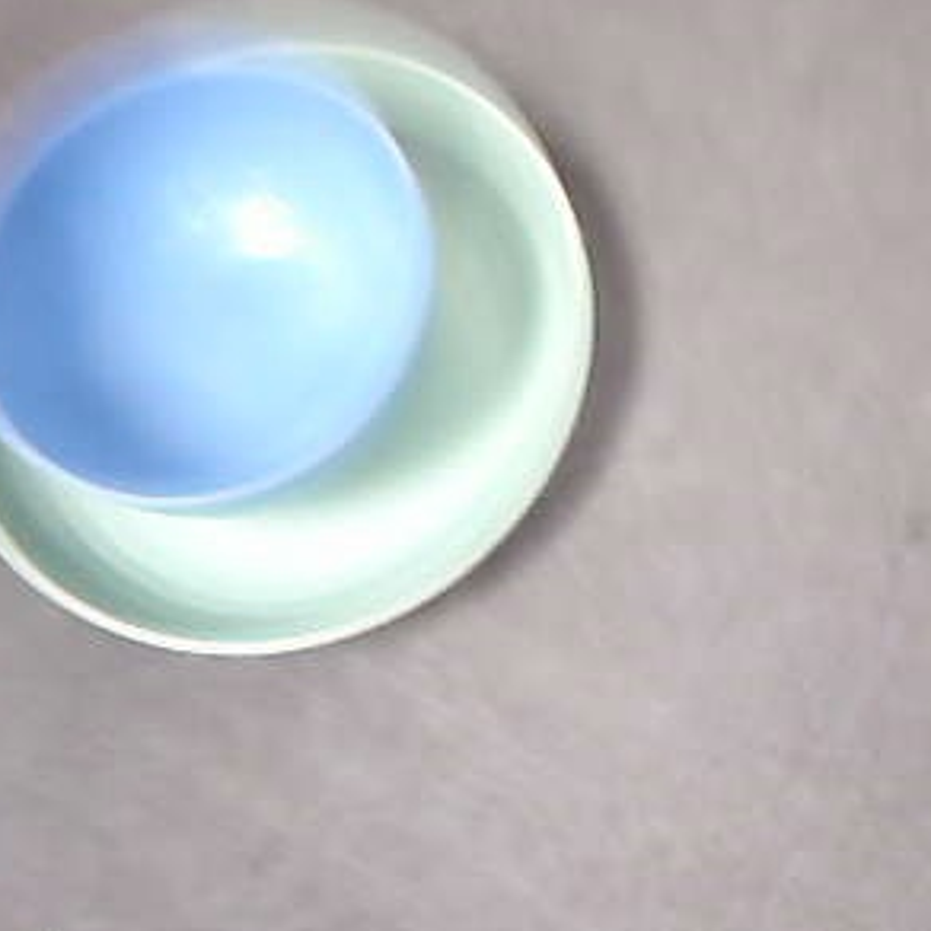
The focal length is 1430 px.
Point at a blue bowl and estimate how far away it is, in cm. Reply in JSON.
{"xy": [186, 304], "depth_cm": 45.0}
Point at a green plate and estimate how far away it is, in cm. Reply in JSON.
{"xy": [323, 559], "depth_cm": 43.6}
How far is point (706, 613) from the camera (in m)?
0.422
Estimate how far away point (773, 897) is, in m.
0.399
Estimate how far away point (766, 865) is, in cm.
40.1
